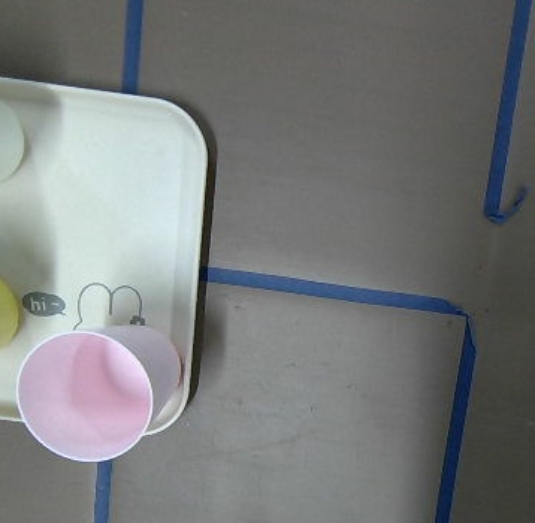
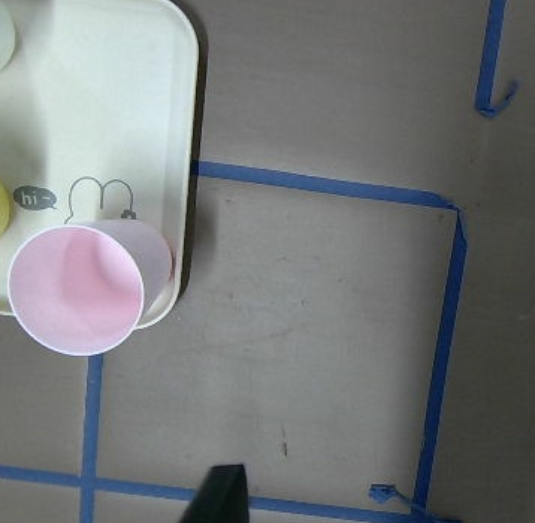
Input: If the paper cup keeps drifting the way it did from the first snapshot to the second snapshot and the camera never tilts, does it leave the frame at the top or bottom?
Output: top
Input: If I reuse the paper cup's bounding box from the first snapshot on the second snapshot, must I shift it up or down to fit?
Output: up
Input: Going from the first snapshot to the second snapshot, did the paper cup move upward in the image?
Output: yes
